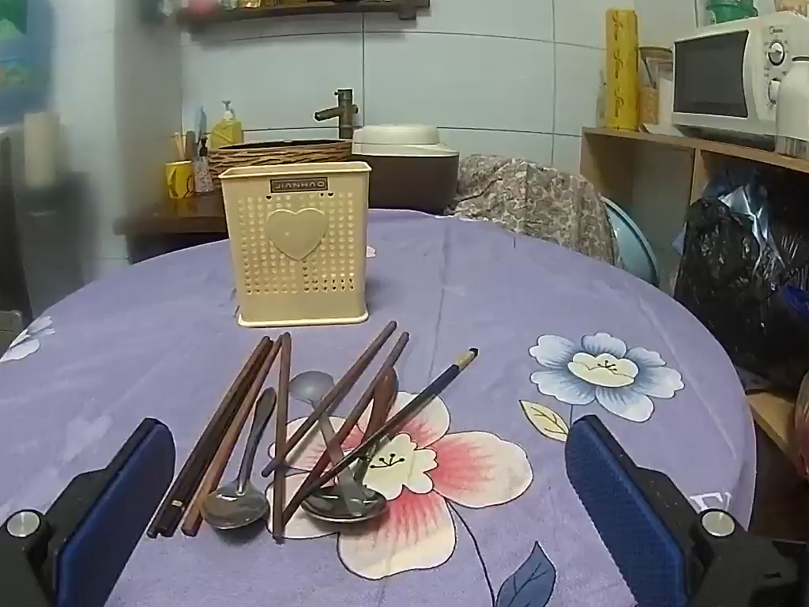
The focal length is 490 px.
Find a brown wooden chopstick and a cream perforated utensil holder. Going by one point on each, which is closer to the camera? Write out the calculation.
Brown wooden chopstick: pixel (207, 444), depth ≈ 30.2 cm
Cream perforated utensil holder: pixel (295, 220), depth ≈ 45.0 cm
Depths: 30.2 < 45.0
Closer to the camera: brown wooden chopstick
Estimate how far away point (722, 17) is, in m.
0.781
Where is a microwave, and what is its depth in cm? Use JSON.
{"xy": [729, 66], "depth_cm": 73.1}
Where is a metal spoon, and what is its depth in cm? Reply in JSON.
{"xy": [238, 505], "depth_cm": 24.4}
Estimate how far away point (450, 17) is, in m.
1.310
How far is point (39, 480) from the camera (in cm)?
24.8
